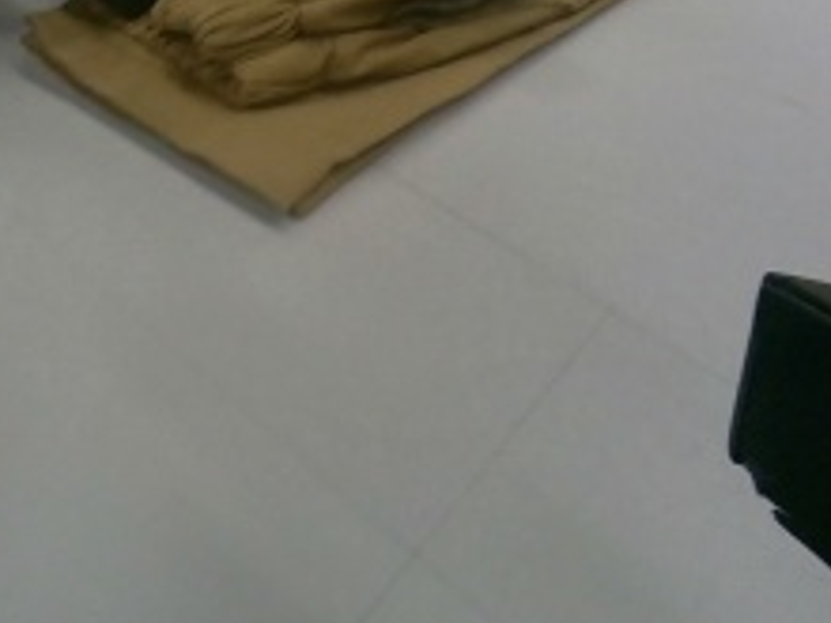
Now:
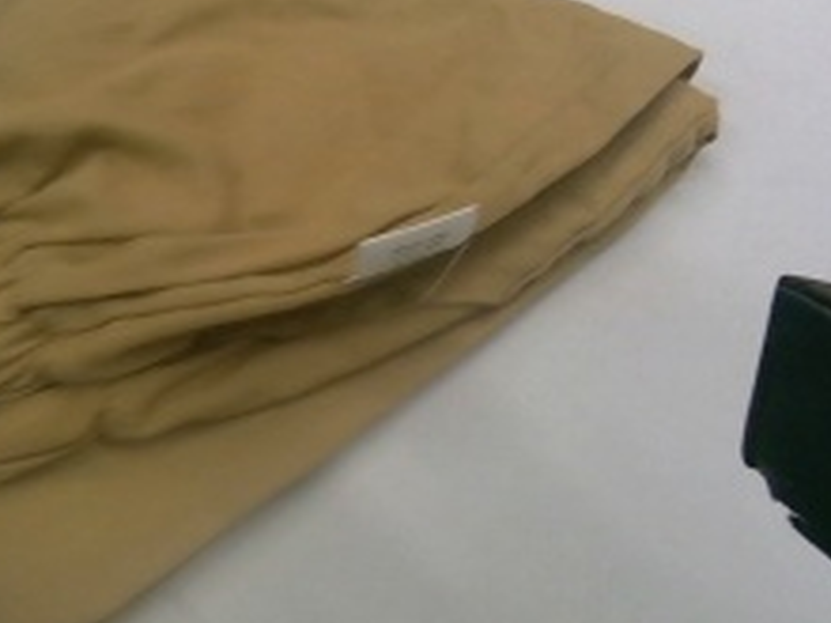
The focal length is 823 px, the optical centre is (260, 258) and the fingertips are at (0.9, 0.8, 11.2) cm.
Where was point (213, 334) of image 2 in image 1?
[403, 5]
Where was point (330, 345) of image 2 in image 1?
[471, 26]
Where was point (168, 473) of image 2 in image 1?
[370, 98]
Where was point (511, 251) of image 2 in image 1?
out of view
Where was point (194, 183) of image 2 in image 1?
out of view
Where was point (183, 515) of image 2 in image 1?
[384, 117]
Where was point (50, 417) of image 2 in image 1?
[300, 55]
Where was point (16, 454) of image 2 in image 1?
[277, 80]
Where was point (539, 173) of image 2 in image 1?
out of view
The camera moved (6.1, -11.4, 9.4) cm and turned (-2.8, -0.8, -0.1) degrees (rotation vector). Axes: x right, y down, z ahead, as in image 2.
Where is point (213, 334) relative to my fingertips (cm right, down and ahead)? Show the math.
Match in image 1: (403, 5)
Lens distortion: small
With the camera's turn undone = (403, 5) rotated by (2.8, 0.8, 0.1) degrees = (418, -40)
Shift in y = -40 − 334 = -374 px
Pixels from centre = -40 − 258 = -298 px
Depth = (focal length × move down − pixels from centre × move ahead) / shift = (823 × (-11.4) − (-298) × 9.4) / (-374) = (-9382.2 − (-2801.2)) / (-374) = -6581 / (-374) = 17.6 cm
Right of the camera = (x − centre x) × depth / focal length = (213 − 260) × 17.6 / 823 = -1.0 cm
Down from the camera = (y − centre y) × depth / focal length = (334 − 258) × 17.6 / 823 = 1.6 cm
Offset = (right, down, depth) − fingertips = (-1.0, 1.6, 17.6) − (0.9, 0.8, 11.2) = (-1.9, 0.8, 6.4) cm
Would the fingertips close on that exact spot? no
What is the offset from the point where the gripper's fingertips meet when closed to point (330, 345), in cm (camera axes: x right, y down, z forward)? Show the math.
Match in image 1: (471, 26)
Lens distortion: small
With the camera's turn undone = (471, 26) rotated by (2.8, 0.8, 0.1) degrees = (487, -19)
Shift in y = -19 − 345 = -364 px
Pixels from centre = -19 − 258 = -277 px
Depth = (focal length × move down − pixels from centre × move ahead) / shift = (823 × (-11.4) − (-277) × 9.4) / (-364) = (-9382.2 − (-2603.8)) / (-364) = -6778.4 / (-364) = 18.6 cm
Right of the camera = (x − centre x) × depth / focal length = (330 − 260) × 18.6 / 823 = 1.6 cm
Down from the camera = (y − centre y) × depth / focal length = (345 − 258) × 18.6 / 823 = 2.0 cm
Offset = (right, down, depth) − fingertips = (1.6, 2.0, 18.6) − (0.9, 0.8, 11.2) = (0.7, 1.2, 7.4) cm
Would the fingertips close on that exact spot? no
